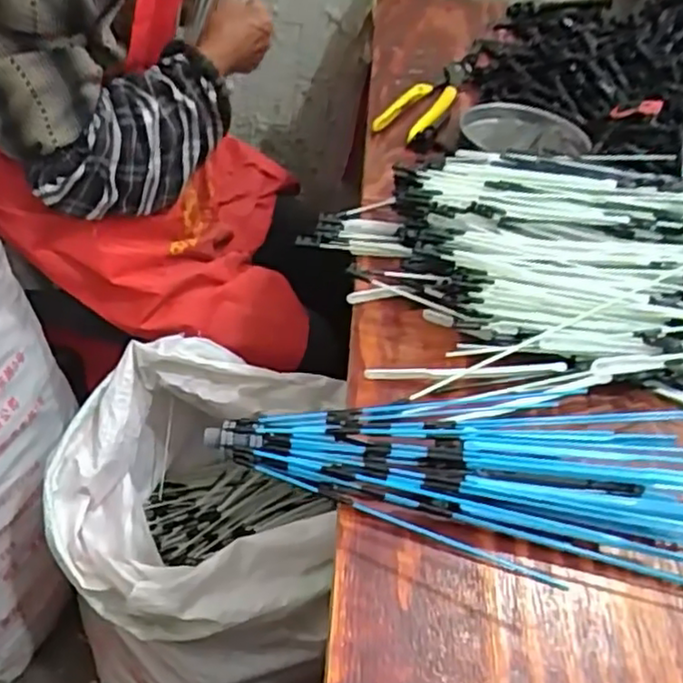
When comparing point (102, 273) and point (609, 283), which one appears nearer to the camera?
point (609, 283)

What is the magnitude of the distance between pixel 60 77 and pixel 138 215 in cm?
18.8

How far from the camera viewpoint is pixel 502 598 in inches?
15.84

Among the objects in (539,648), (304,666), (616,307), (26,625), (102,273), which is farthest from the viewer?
(26,625)

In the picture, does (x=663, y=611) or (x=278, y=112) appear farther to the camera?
(x=278, y=112)

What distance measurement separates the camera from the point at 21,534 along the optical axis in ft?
2.750

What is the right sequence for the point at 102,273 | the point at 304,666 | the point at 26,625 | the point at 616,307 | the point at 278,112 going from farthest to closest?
the point at 278,112, the point at 26,625, the point at 102,273, the point at 304,666, the point at 616,307

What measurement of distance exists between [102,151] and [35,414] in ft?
1.080

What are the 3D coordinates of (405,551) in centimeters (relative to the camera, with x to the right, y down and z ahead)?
(3.7, 12.5, 41.1)

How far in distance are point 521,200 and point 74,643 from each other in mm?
856

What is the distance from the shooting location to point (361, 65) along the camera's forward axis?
1.284 meters

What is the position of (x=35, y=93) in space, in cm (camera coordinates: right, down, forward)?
(-28.6, -22.8, 65.4)

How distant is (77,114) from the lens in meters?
0.677

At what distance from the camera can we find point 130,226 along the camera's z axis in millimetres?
808

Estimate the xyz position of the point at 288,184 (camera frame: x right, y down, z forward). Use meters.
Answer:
(-0.086, -0.236, 1.117)

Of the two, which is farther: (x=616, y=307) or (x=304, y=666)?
(x=304, y=666)

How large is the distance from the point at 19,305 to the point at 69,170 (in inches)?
7.27

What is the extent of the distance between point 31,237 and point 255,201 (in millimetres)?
358

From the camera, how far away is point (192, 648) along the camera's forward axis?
699 mm

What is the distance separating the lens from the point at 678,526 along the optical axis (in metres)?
0.429

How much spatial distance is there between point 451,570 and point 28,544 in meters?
0.669

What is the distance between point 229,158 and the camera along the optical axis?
1035mm

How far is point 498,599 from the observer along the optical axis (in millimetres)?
401
